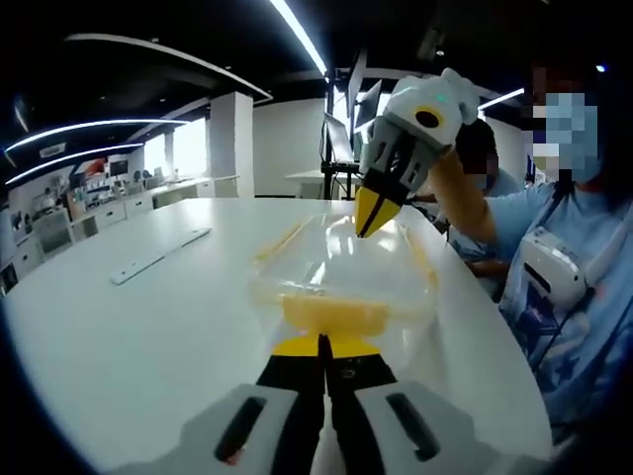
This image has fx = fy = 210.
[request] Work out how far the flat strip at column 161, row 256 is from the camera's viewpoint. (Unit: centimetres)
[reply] 32.6 cm
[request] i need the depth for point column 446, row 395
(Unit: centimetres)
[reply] 10.4 cm
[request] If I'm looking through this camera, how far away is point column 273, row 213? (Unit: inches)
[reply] 25.3 in
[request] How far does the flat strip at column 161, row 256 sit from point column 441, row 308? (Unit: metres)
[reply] 0.480 m
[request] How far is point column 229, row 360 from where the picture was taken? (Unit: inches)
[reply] 5.7 in
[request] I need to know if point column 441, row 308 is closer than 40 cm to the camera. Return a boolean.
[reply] True
